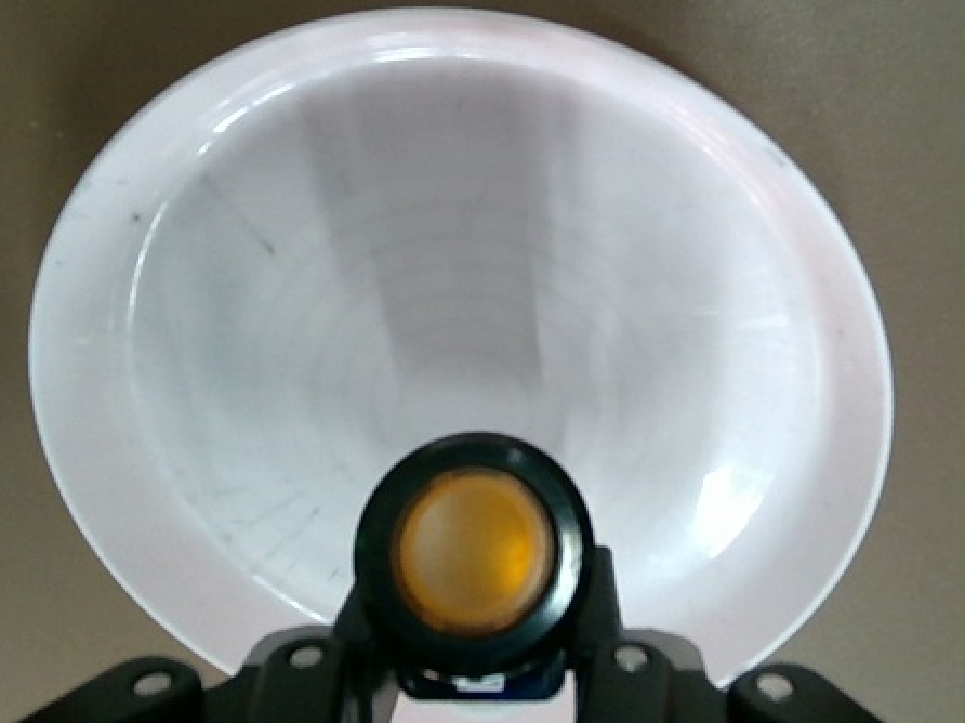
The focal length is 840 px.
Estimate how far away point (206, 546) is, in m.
0.205
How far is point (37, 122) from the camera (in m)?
0.172
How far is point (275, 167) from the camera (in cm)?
16.7
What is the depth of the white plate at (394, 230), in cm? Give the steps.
Actual size ≈ 17.6 cm
Opposite edges: (31, 333), (885, 352)
Size in pixels = √((885 - 31)² + (352 - 333)²) = 854 px
Distance = focal length × actual size / size in pixels = 840 × 17.6 / 854 = 17.3 cm
